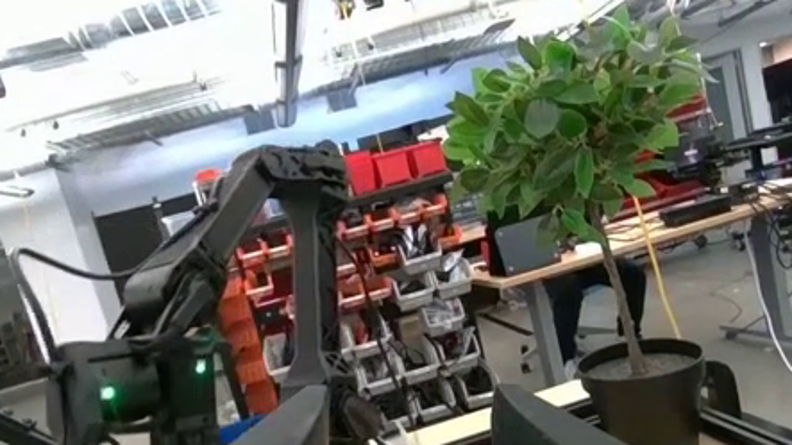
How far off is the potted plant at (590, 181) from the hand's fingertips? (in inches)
16.9
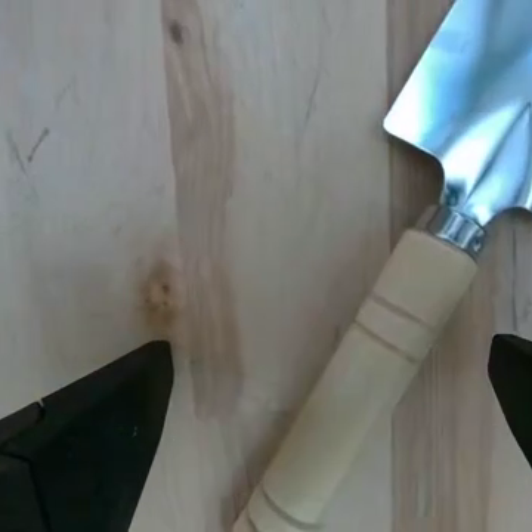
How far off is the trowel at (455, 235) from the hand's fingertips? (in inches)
1.5
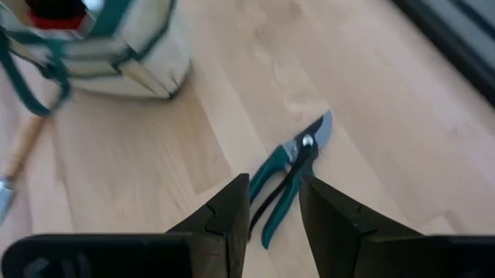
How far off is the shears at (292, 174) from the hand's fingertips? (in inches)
6.3
